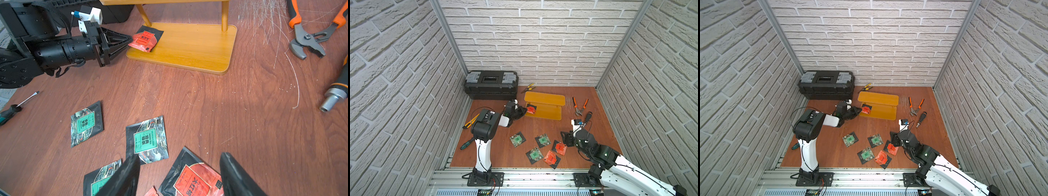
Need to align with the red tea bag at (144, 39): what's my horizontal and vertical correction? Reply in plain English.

0.108 m left and 0.031 m up in the gripper's own frame.

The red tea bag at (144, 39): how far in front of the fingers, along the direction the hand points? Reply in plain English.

0.336 m or so.

